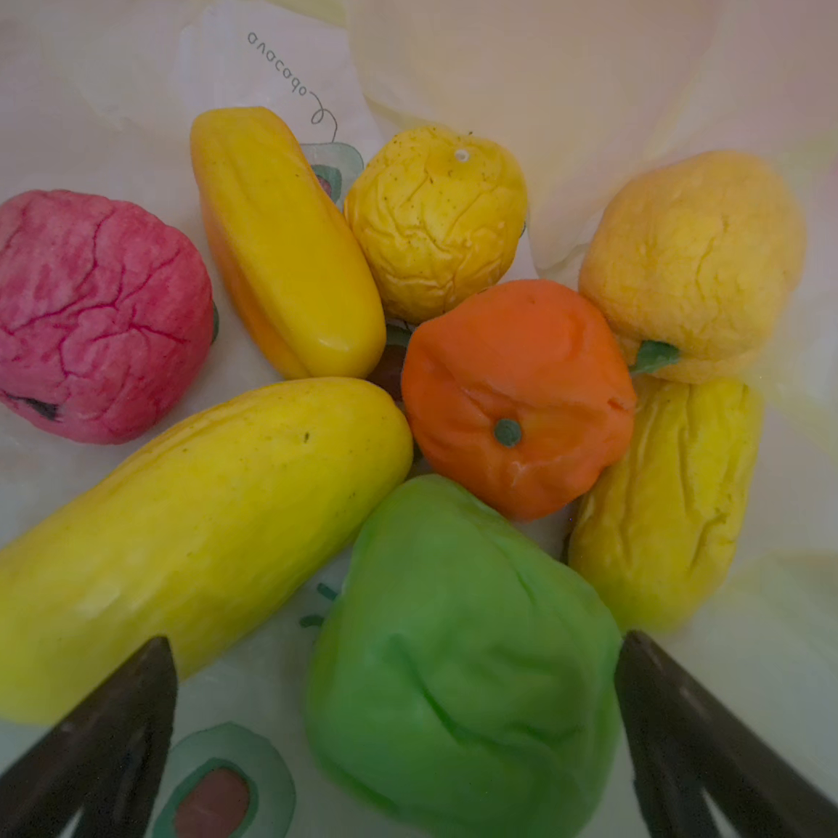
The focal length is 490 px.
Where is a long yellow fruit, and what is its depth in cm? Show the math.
Pixel: (175, 549)
Edge pixels: (118, 467), (241, 638)
Span in pixels = √((241 - 118)² + (638 - 467)²) = 211 px
True span ≈ 5.0 cm
Depth = focal length · true span / span in pixels = 490 · 5.0 / 211 = 11.6 cm
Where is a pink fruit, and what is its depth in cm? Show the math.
Pixel: (80, 313)
Edge pixels: (19, 415), (144, 209)
Span in pixels = √((144 - 19)² + (415 - 209)²) = 241 px
True span ≈ 6.5 cm
Depth = focal length · true span / span in pixels = 490 · 6.5 / 241 = 13.2 cm
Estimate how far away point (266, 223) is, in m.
0.174
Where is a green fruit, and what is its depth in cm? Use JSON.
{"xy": [462, 661], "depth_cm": 10.1}
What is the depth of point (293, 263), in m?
0.169
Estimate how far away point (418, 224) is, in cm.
17.2
